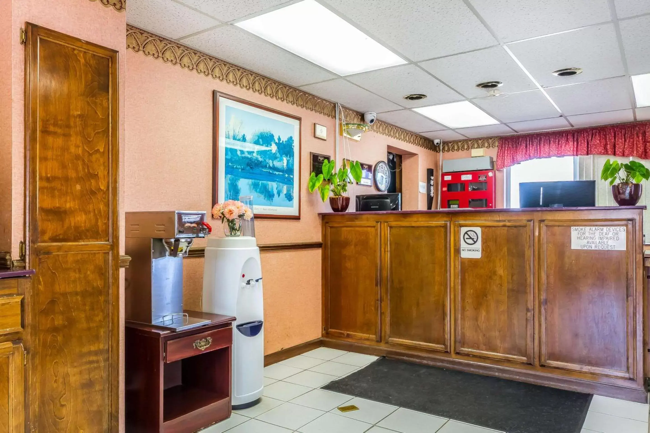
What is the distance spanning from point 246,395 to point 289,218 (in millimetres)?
1772

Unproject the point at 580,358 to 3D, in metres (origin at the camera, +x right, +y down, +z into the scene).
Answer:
(2.01, 1.12, 3.50)

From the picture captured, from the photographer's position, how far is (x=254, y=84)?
404 cm

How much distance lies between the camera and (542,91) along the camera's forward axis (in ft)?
15.2

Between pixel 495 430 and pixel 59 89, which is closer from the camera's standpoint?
pixel 59 89

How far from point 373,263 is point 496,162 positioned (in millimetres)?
3535

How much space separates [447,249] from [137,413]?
2.83 metres

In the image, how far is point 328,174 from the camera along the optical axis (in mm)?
4652

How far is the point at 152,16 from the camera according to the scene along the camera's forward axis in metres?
2.95

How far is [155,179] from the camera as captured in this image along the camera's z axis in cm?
318

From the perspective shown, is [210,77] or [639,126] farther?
[639,126]

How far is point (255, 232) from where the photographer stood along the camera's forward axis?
398 centimetres

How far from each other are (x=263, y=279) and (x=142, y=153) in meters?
1.57

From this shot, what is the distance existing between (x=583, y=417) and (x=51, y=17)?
3.94 meters

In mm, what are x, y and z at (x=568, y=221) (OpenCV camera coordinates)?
(1957, 41, 3576)

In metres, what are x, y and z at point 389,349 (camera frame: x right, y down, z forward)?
(0.63, 1.31, 4.40)

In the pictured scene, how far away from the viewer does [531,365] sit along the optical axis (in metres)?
3.68

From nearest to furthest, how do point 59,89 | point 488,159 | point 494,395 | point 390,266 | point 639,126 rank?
1. point 59,89
2. point 494,395
3. point 390,266
4. point 639,126
5. point 488,159

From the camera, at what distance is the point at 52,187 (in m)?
2.17

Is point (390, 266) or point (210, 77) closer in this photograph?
point (210, 77)

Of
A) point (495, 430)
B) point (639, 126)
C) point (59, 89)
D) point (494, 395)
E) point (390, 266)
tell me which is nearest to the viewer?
point (59, 89)

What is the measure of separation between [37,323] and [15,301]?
8.4 inches

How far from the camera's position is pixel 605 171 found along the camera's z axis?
3.81 m
